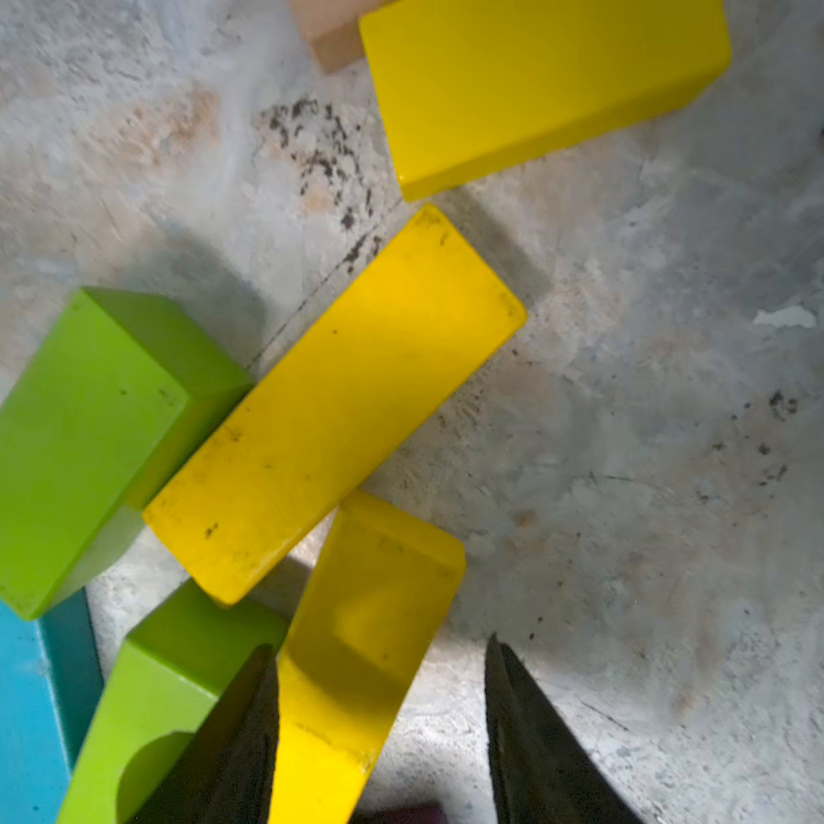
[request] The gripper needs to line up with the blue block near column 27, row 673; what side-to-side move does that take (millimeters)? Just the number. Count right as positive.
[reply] -86
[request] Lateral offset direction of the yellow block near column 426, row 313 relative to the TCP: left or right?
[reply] right
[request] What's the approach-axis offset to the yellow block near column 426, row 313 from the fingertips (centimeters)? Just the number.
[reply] 2.7
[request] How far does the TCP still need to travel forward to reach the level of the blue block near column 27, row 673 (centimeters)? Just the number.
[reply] 1.2
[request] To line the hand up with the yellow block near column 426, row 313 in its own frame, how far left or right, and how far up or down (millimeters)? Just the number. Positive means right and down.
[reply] [10, -62]
